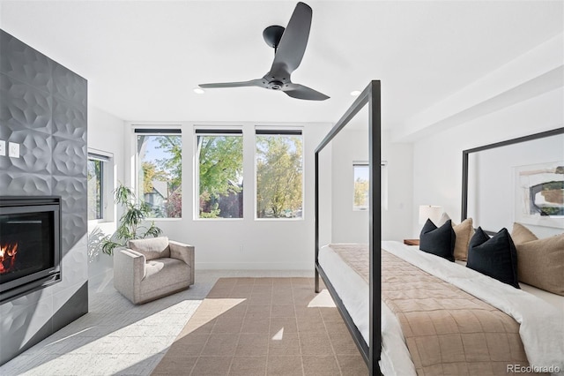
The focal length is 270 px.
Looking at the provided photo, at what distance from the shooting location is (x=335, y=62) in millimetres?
2500

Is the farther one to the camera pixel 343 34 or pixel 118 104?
pixel 118 104

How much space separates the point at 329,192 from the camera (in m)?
4.68

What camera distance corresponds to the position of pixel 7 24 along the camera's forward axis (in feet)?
6.49

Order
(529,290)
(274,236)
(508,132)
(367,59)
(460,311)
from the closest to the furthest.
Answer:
1. (460,311)
2. (529,290)
3. (367,59)
4. (508,132)
5. (274,236)

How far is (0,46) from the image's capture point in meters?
2.03

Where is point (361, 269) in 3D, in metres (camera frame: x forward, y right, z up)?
(2.29, 0.68, -0.69)

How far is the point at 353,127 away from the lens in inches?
191

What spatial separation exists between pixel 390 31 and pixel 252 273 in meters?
3.72

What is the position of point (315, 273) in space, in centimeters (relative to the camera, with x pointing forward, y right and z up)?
(354, 45, -112)

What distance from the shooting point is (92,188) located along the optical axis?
407cm

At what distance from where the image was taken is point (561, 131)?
2281mm

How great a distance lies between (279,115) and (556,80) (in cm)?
307

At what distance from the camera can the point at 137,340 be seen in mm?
2387

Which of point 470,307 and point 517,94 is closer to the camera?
point 470,307

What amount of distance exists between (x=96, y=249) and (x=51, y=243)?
59.3 inches

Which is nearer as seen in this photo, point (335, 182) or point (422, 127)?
point (422, 127)

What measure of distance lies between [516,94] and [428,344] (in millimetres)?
2513

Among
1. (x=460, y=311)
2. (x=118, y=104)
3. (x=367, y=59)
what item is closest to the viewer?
(x=460, y=311)

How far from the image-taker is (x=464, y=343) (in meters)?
1.37

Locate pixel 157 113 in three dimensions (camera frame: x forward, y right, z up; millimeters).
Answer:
(4129, -1919, 1146)

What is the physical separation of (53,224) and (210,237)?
93.3 inches

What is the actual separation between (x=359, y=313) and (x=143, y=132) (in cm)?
446
